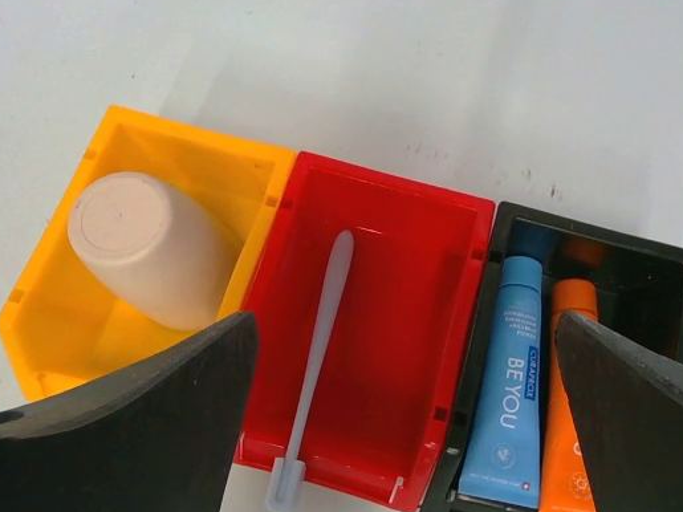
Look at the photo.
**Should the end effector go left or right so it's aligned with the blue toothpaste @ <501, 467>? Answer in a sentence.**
I'm going with right.

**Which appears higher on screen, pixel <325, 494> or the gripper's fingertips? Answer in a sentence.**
The gripper's fingertips are higher in the photo.

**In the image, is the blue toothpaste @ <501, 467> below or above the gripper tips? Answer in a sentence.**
In the image, the blue toothpaste @ <501, 467> is below the gripper tips.

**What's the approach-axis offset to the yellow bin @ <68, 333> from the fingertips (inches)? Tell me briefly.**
Approx. 3.3in.

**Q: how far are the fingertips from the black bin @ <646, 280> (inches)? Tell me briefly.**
Close to 9.0in.

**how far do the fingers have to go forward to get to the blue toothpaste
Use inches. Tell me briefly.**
Approximately 0.5in.

